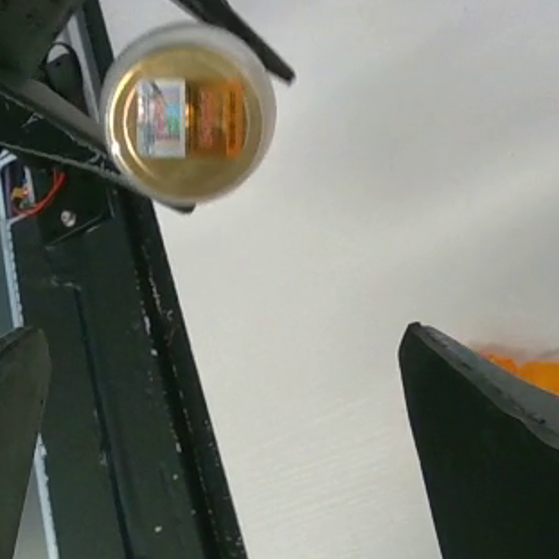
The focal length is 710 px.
[request] How far from the camera would you say the pill vial at <187, 108> is?
A) 672 mm B) 168 mm C) 336 mm
[reply] B
[request] Is the breadth of the pill vial at <187, 108> smaller than 90 mm?
A) No B) Yes
[reply] B
